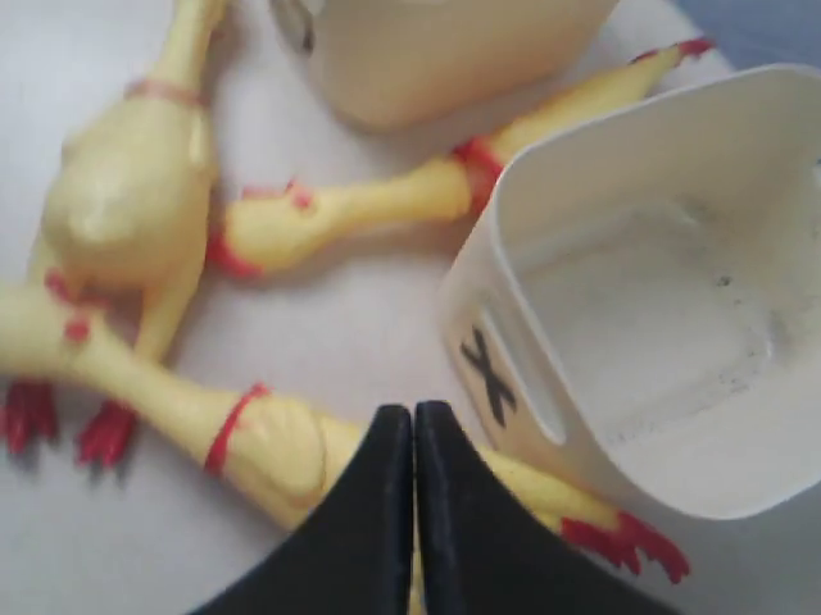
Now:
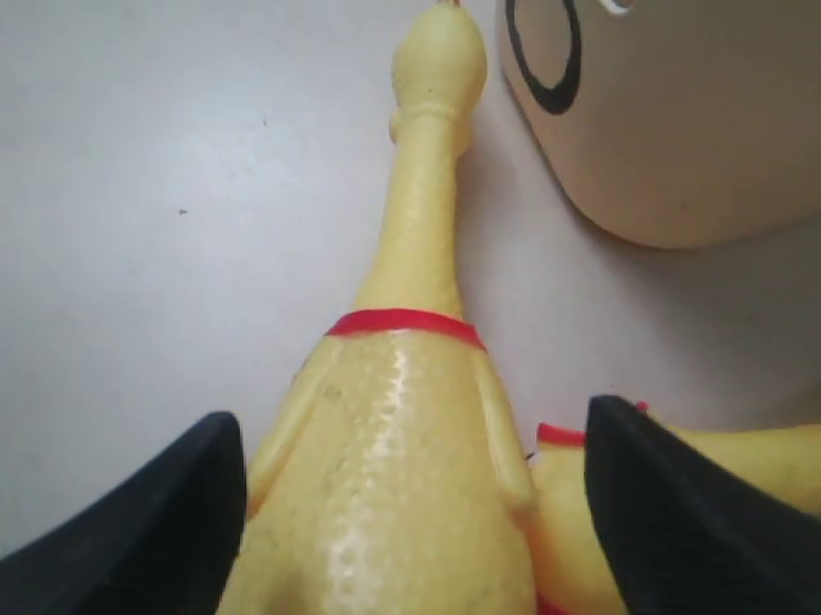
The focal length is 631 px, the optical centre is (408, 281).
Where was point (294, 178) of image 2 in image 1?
[98, 74]
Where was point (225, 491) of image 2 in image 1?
on the gripper
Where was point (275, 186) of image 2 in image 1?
[85, 79]
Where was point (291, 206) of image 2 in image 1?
[97, 92]
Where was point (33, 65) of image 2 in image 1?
out of view
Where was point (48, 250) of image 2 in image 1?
out of view
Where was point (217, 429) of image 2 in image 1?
on the gripper
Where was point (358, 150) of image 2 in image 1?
[142, 56]
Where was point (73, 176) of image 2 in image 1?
out of view
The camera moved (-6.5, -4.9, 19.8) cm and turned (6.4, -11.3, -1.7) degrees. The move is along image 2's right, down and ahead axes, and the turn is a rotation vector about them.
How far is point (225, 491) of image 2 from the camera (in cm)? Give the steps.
Same point in image 1: it moves with the camera, so can't triangulate
Estimated depth ≈ 10.7 cm
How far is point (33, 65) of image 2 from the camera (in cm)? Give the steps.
Same point in image 1: out of view, so can't triangulate
Estimated depth ≈ 29.8 cm
